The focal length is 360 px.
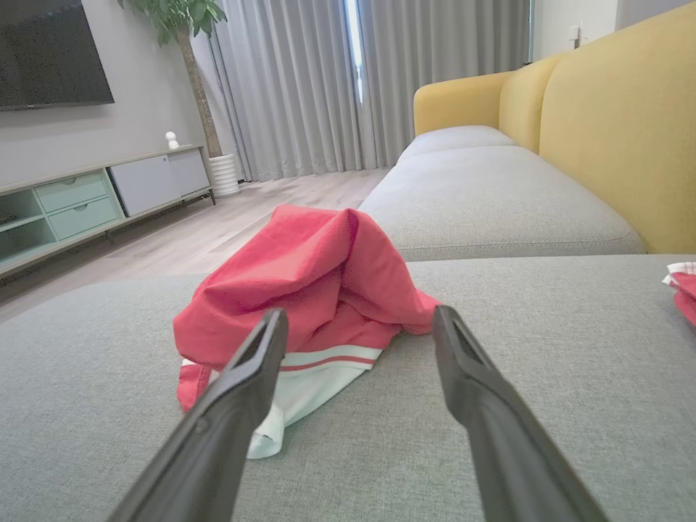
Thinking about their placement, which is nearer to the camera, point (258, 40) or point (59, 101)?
point (59, 101)

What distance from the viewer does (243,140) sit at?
3958 mm

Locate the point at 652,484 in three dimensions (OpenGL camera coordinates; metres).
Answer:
(0.156, -0.114, -0.165)

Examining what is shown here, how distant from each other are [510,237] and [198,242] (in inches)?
75.77

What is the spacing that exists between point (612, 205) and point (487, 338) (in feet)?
2.12

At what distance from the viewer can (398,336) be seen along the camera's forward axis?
0.987ft

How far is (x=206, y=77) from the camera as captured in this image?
11.896 feet

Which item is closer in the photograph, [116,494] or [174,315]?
[116,494]

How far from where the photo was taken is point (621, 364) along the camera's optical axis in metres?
0.24

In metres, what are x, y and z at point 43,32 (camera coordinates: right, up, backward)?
(-1.769, 1.329, -2.118)

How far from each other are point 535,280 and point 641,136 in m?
0.48

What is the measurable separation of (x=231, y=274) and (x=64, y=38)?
291.5 cm

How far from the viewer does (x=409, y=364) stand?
0.27 meters

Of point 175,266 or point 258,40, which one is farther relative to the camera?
point 258,40

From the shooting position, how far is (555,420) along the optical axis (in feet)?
0.68

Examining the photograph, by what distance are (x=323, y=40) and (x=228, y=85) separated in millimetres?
1080

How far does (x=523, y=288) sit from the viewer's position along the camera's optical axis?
35.4cm

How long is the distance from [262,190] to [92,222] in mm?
1586

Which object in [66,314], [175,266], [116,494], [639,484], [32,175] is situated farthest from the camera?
[32,175]

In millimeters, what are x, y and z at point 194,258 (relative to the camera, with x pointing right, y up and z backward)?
(-787, 11, -1855)

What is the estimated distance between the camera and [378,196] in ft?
3.13

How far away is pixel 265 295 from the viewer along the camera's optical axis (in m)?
0.21

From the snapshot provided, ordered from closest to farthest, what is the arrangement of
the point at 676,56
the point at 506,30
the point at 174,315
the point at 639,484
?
1. the point at 639,484
2. the point at 174,315
3. the point at 676,56
4. the point at 506,30
